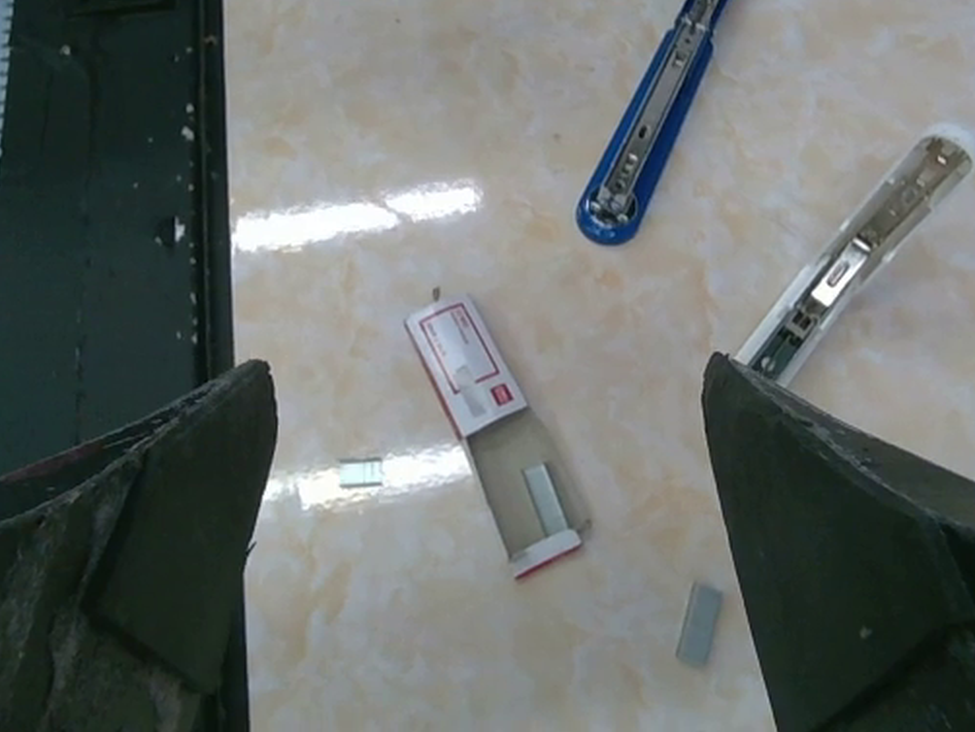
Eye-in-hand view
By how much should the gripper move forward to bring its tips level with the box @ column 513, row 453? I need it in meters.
0.100 meters.
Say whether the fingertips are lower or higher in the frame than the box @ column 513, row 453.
Higher.
